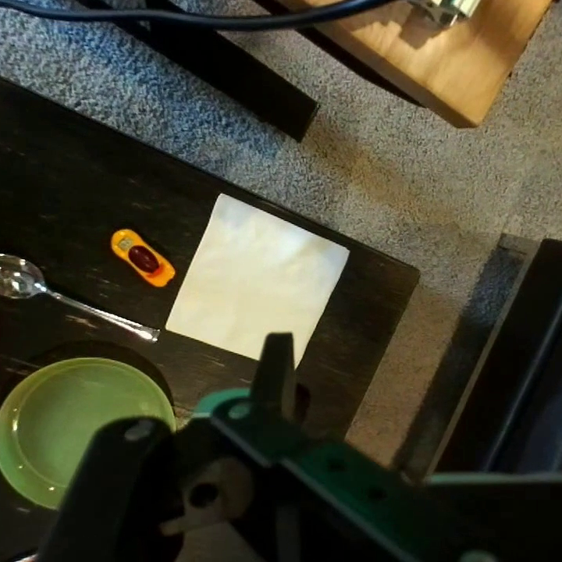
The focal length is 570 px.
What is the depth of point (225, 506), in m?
0.12
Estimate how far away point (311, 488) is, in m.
0.09
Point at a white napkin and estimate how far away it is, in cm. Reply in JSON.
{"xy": [263, 274], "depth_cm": 66.3}
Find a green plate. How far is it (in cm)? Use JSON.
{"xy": [83, 393], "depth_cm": 63.5}
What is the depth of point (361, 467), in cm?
9.1
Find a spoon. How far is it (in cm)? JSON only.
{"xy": [3, 272], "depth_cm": 58.5}
